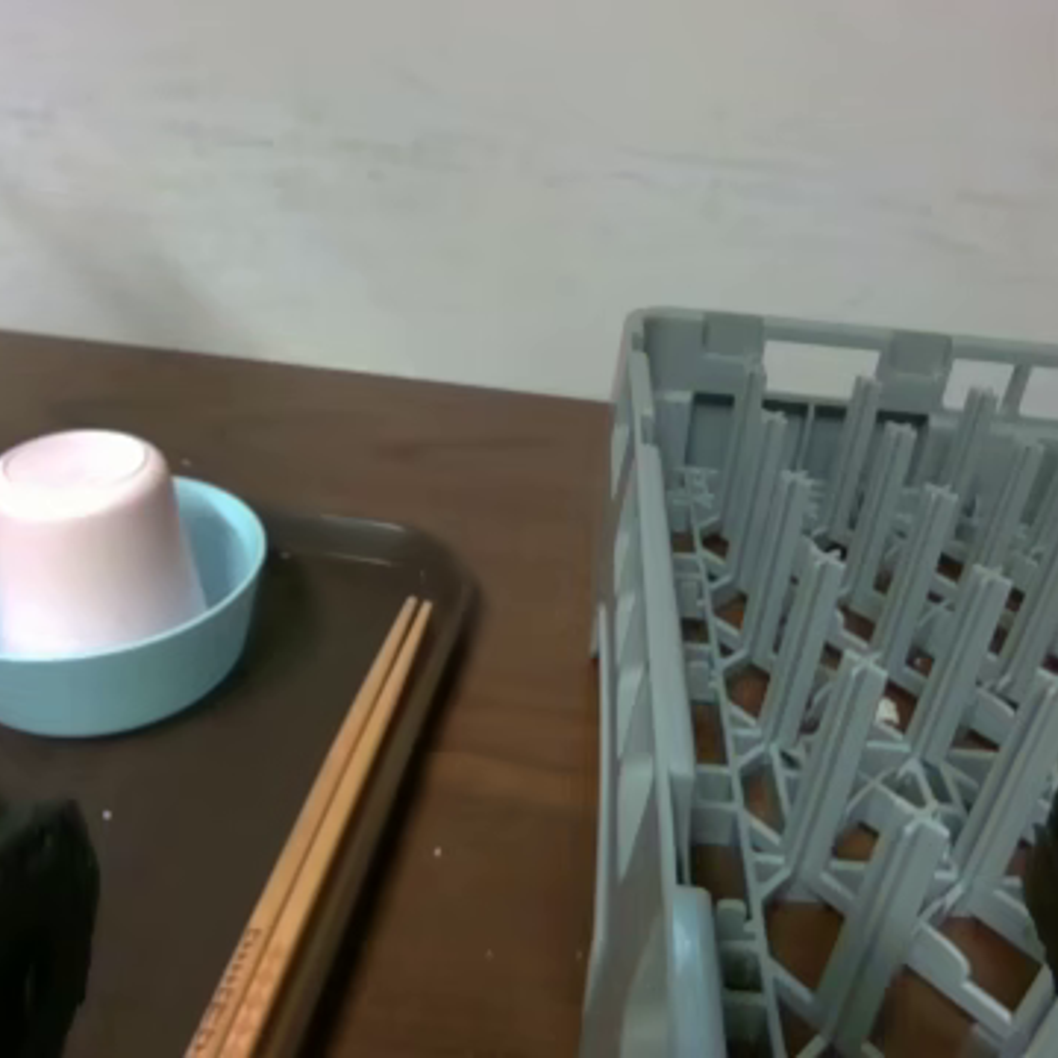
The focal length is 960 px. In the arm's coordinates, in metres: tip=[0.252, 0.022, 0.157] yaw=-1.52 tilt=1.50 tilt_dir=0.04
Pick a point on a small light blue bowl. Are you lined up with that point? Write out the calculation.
Small light blue bowl: pixel (80, 695)
Going straight down, the gripper lands: below the picture
Error right in the picture ≈ -0.143 m
Error up in the picture ≈ 0.176 m
Picture right, in the arm's axes = (cos(yaw), sin(yaw)) = (cos(-1.52), sin(-1.52)) = (0.051, -0.999)
Picture up, in the arm's axes = (-sin(yaw), cos(yaw)) = (0.999, 0.051)
Move = error right × picture right + error up × picture up = -0.143 × (0.051, -0.999) + 0.176 × (0.999, 0.051) = (0.169, 0.152) m
Target = tip + move = (0.252, 0.022) + (0.169, 0.152) = (0.421, 0.174) m
Length of the move = √(0.169² + 0.152²) = 0.227 m
Lined up (within 0.02 m)? 0.227 ≥ 0.02, so no
